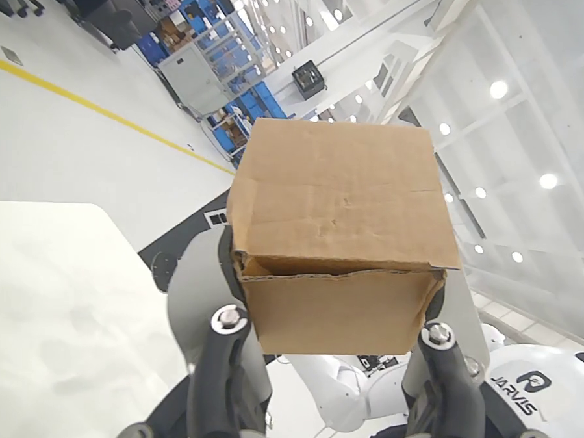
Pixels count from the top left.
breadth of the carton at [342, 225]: 75 mm
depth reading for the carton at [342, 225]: 106 mm
